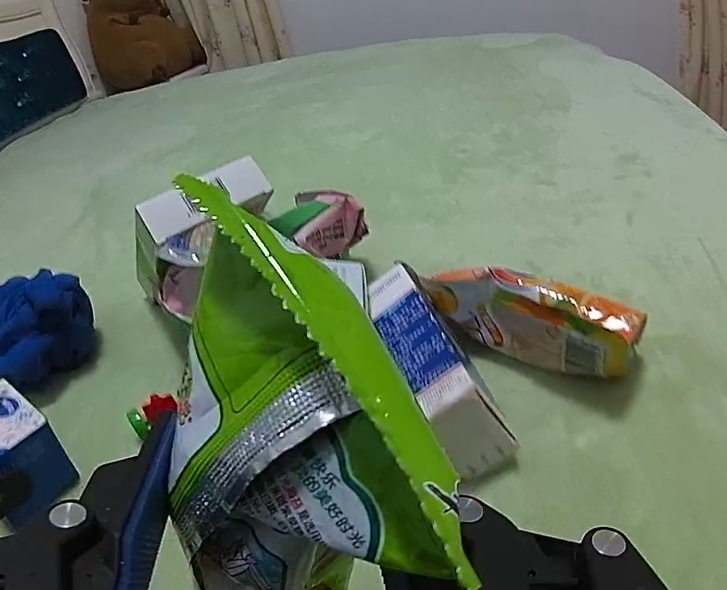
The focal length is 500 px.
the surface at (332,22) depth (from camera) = 204.7 cm
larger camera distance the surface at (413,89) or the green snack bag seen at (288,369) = the surface at (413,89)
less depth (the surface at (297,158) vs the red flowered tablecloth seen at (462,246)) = no red flowered tablecloth in view
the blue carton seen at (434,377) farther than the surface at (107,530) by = 13.9 cm
